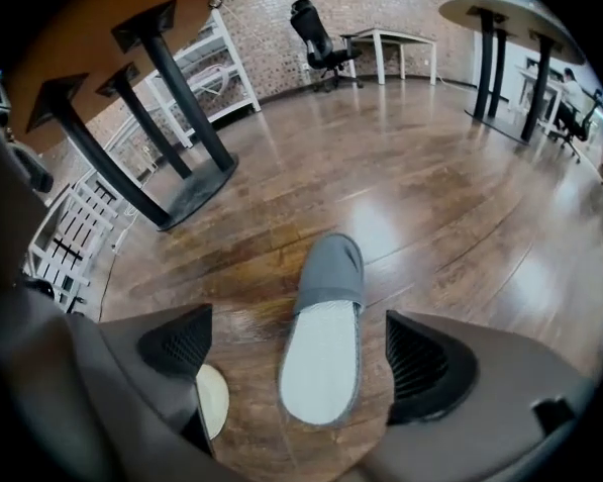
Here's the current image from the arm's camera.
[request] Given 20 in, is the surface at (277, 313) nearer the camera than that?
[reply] Yes
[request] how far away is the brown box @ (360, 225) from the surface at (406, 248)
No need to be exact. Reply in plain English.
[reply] There isn't a brown box in this view.
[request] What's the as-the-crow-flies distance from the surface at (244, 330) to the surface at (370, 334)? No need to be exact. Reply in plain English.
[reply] 9 in or so.
